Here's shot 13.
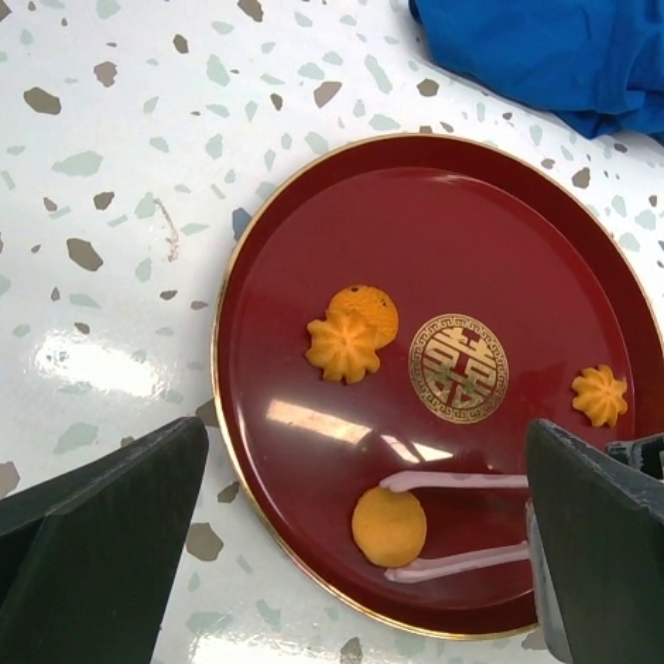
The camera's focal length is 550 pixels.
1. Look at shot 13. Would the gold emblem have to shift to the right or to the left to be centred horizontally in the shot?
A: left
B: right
A
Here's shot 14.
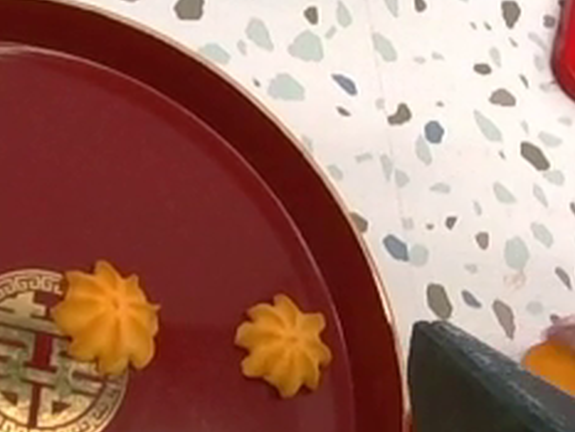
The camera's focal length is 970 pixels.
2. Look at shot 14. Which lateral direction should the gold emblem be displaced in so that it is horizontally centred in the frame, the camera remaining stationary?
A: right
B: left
A
